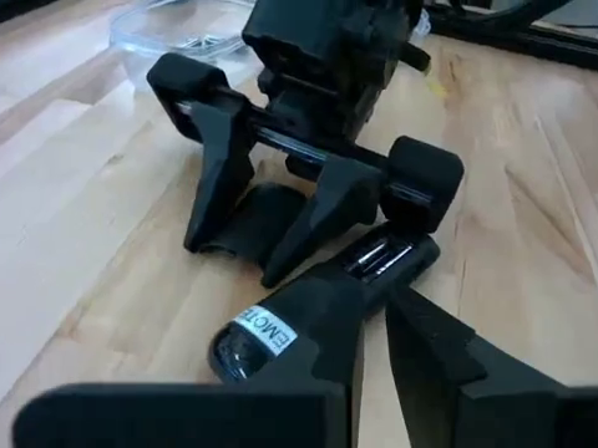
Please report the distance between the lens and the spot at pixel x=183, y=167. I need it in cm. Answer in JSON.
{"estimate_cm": 28}
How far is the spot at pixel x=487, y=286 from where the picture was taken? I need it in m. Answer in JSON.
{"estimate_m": 0.23}
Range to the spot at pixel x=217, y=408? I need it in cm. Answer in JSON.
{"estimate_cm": 4}
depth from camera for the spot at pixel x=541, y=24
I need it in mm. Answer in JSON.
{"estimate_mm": 523}
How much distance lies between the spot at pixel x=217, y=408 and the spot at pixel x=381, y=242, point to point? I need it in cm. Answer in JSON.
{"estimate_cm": 18}
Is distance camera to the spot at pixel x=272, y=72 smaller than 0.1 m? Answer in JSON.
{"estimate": false}
